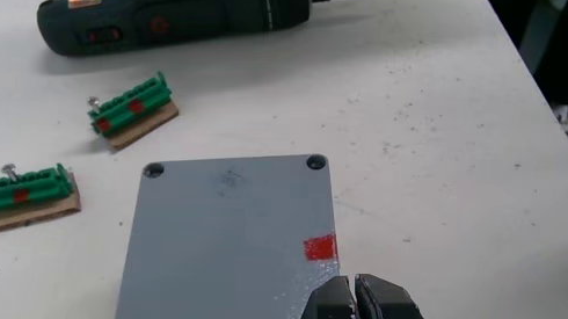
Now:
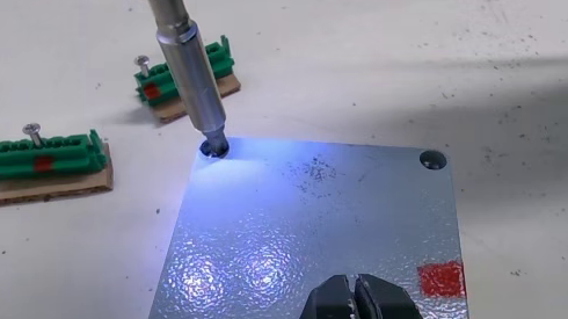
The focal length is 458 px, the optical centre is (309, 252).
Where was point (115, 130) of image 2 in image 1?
[77, 160]
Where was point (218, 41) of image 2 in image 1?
[155, 76]
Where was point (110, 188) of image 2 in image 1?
[79, 209]
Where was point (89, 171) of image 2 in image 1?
[60, 197]
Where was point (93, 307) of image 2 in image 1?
[76, 305]
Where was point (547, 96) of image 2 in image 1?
[434, 93]
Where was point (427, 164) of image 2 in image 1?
[312, 165]
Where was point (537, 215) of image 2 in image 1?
[423, 192]
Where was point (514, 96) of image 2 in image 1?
[406, 96]
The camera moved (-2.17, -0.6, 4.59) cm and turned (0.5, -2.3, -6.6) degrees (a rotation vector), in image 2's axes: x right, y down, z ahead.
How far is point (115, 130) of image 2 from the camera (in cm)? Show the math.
In image 1: (77, 160)
Lens distortion: small
Without the rotation = (77, 160) rotated by (-0.5, 2.3, 6.6) degrees = (112, 141)
Parallax in y = 141 - 130 = 11 px
Pixels from centre = 141 - 252 = -111 px
Depth = (focal length * move down - pixels from centre * move ahead) / parallax = (458 * (-0.6) - (-111) * 4.59) / 11 = (-274.8 - (-509.49)) / 11 = 234.69 / 11 = 21.3 cm
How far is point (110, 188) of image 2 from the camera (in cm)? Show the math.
In image 1: (79, 209)
Lens distortion: small
Without the rotation = (79, 209) rotated by (-0.5, 2.3, 6.6) degrees = (108, 189)
Parallax in x = 108 - 110 = -2 px, too small to triangulate
Depth by eye ≈ 18.9 cm
